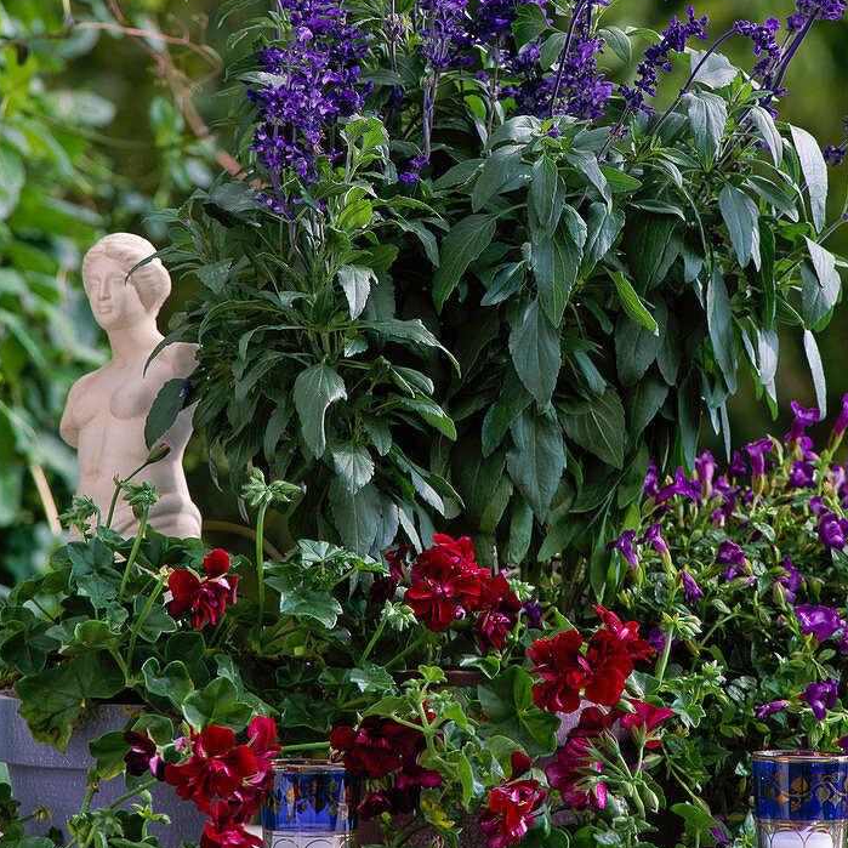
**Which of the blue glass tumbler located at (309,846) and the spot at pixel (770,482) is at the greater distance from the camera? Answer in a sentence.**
Out of the blue glass tumbler located at (309,846) and the spot at pixel (770,482), the one further from the camera is the spot at pixel (770,482).

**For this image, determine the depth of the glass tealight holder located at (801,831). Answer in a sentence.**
In camera coordinates, the glass tealight holder located at (801,831) has a depth of 112.0cm.

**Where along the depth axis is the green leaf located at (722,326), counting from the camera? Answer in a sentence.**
The green leaf located at (722,326) is at a depth of 116.4cm.

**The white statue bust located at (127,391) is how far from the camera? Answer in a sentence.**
The camera sees the white statue bust located at (127,391) at a depth of 129.6cm.

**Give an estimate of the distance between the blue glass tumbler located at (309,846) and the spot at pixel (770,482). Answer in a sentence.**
The real-world distance between the blue glass tumbler located at (309,846) and the spot at pixel (770,482) is approximately 40.7cm.

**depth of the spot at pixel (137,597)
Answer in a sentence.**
From the viewpoint of this photo, the spot at pixel (137,597) is 113.7cm away.

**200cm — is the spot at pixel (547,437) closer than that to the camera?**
yes

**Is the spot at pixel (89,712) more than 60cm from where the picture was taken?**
yes

